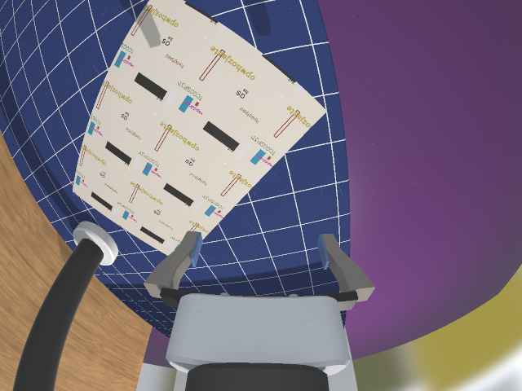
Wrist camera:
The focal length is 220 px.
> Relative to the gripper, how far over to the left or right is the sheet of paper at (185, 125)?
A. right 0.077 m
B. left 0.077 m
B.
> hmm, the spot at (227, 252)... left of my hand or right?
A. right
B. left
B.
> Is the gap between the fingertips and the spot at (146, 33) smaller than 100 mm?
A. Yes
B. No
B.
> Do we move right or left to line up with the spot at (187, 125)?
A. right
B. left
B.
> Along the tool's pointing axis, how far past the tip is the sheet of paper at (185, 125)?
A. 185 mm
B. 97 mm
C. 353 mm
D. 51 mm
B.
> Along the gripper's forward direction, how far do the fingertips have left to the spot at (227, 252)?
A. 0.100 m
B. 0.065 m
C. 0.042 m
A.
